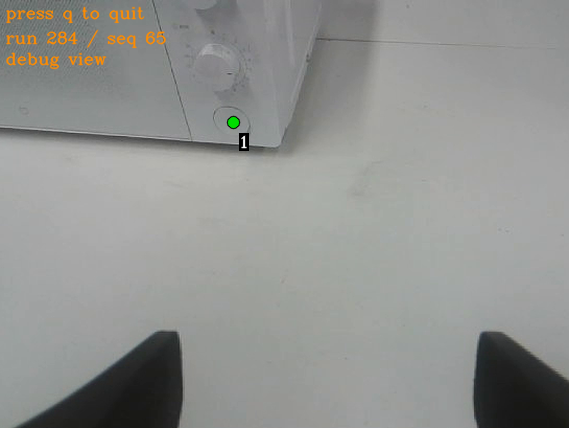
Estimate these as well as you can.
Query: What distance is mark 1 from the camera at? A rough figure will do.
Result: ~0.51 meters
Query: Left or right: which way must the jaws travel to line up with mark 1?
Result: left
